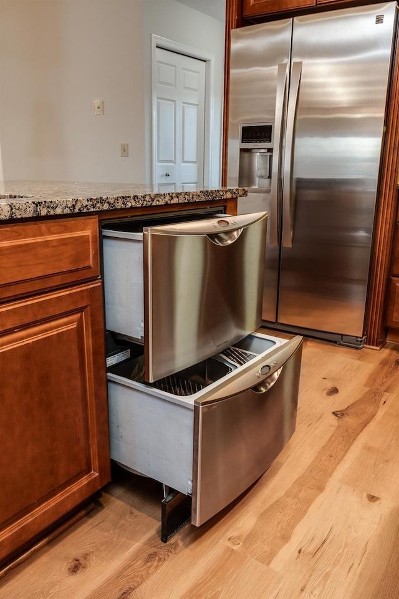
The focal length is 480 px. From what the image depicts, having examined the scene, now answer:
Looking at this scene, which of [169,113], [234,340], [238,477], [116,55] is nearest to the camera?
[238,477]

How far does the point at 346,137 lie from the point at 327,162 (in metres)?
0.15

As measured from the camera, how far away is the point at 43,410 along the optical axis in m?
1.12

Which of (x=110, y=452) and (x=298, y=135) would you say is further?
(x=298, y=135)

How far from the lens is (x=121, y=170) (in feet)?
11.6

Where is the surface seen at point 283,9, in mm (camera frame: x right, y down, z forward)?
(457, -1581, 2637)

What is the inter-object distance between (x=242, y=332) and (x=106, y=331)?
1.51ft

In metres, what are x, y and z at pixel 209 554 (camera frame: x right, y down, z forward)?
(0.03, 0.65, 1.23)

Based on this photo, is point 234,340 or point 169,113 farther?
point 169,113

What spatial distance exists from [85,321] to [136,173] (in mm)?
2670

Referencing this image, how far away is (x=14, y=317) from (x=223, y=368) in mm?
788

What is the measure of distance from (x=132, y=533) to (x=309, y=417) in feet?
2.96

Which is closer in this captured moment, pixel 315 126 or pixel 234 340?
pixel 234 340

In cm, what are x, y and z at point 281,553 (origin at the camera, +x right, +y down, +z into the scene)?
(21, 65, 124)

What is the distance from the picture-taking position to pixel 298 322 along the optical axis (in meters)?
2.86

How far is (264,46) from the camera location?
8.61 feet

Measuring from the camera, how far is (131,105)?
352cm

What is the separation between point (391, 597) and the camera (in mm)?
1110

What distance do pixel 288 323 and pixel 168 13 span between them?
9.86ft

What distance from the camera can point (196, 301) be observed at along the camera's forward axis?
4.32 feet

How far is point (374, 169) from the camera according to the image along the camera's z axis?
96.0 inches

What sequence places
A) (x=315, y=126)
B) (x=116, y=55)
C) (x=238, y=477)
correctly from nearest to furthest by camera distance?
(x=238, y=477), (x=315, y=126), (x=116, y=55)

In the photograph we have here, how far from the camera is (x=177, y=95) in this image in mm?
4508
